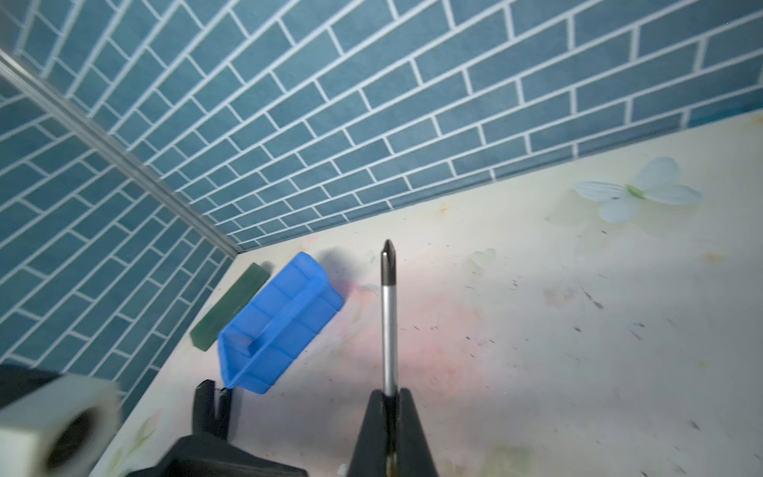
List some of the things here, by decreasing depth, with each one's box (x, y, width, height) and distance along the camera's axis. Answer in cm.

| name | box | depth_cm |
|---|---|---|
| dark green block | [190, 264, 80, 87] | 56.9 |
| blue plastic tray | [218, 252, 126, 142] | 48.7 |

